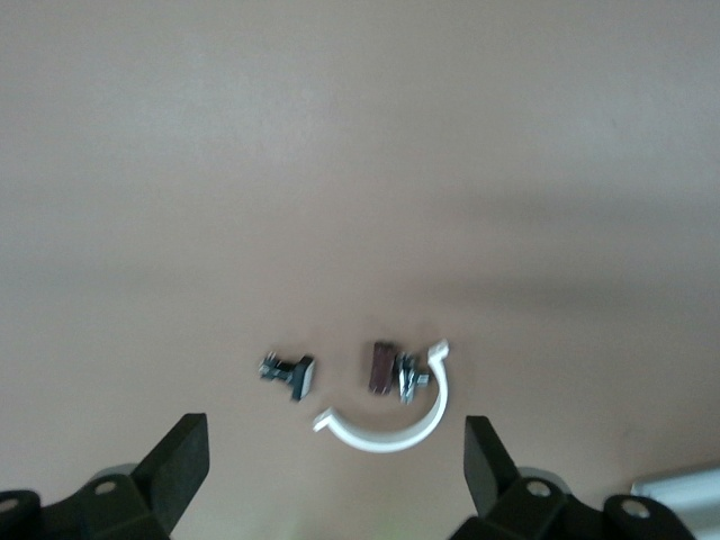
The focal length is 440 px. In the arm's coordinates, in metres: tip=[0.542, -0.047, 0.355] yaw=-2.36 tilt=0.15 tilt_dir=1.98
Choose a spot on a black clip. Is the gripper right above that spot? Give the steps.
Black clip: pixel (289, 375)
Where the gripper would land: (371, 258)
Offset right in the image ~ -0.103 m
Offset up in the image ~ -0.145 m
Image right, in the arm's axes = (cos(yaw), sin(yaw)) = (cos(-2.36), sin(-2.36)) = (-0.710, -0.704)
Image up, in the arm's axes = (-sin(yaw), cos(yaw)) = (0.704, -0.710)
Move = offset right * image right + offset up * image up = -0.103 * (-0.710, -0.704) + (-0.145) * (0.704, -0.710) = (-0.029, 0.175) m
New position = tip + move = (0.542, -0.047) + (-0.029, 0.175) = (0.513, 0.128) m
Distance to move = sqrt((-0.029)**2 + 0.175**2) = 0.177 m
Lined up (within 0.02 m)? 0.177 >= 0.02, so no
